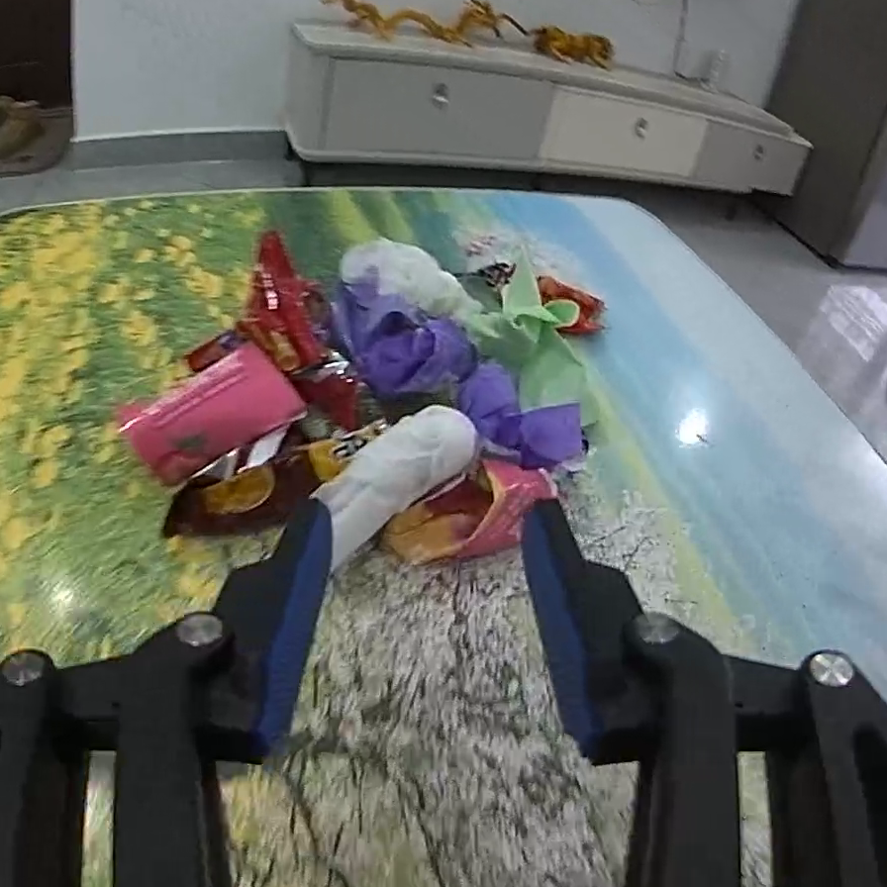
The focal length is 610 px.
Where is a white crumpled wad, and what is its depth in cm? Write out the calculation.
Location: (409, 471)
Edge pixels: (363, 447), (409, 507)
Size in the image = √((409 − 363)² + (507 − 447)²) = 76 px
Actual size ≈ 2.8 cm
Distance = focal length × actual size ÷ size in the image = 610 × 2.8 ÷ 76 = 22.5 cm
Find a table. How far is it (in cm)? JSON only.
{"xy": [785, 481], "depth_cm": 29.5}
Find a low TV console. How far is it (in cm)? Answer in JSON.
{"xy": [538, 125], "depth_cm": 152.2}
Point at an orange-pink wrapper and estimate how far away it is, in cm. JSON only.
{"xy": [468, 521], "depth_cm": 22.0}
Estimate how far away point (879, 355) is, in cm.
146.7
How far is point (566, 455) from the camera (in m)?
0.246
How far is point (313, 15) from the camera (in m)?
1.416
